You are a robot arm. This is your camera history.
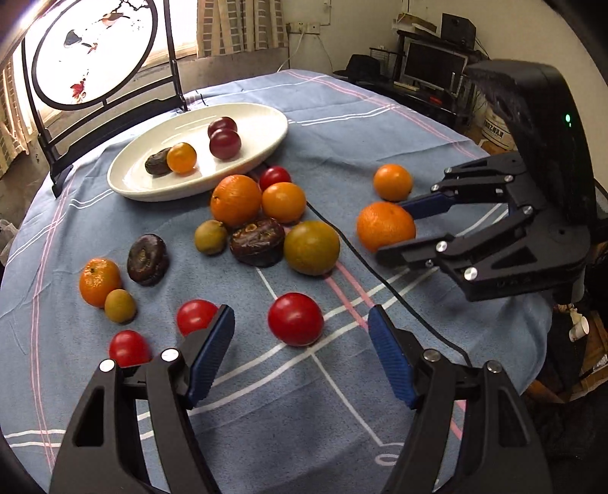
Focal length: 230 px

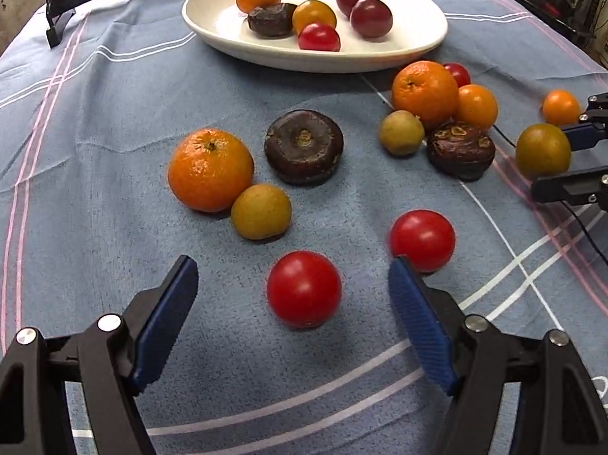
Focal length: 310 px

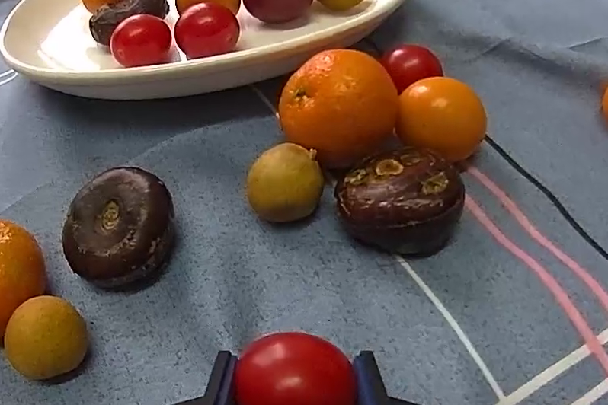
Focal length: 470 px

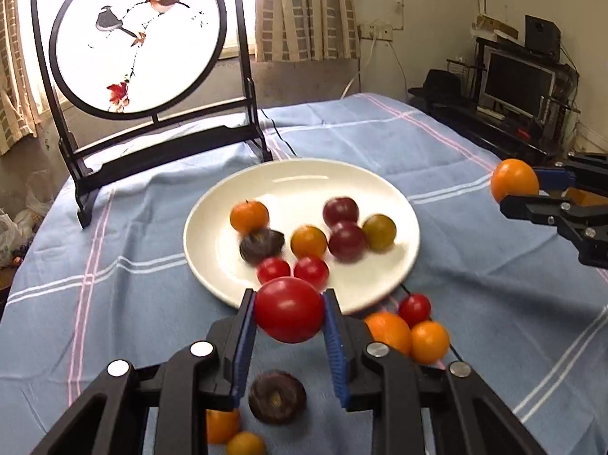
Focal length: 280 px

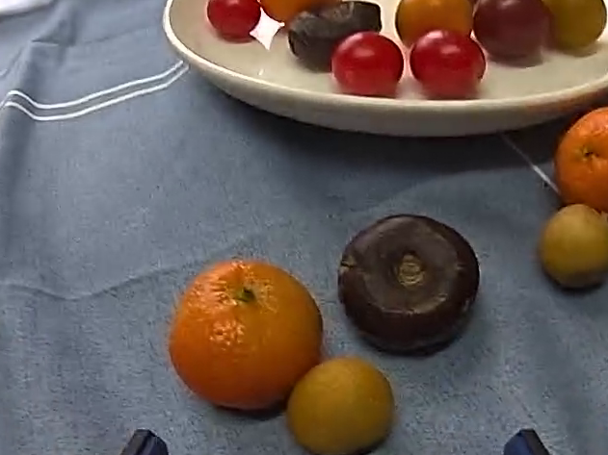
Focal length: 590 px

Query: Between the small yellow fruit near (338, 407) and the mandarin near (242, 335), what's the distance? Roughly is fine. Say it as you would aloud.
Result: three centimetres
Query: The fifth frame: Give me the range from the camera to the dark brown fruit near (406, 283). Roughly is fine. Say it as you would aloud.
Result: seventeen centimetres
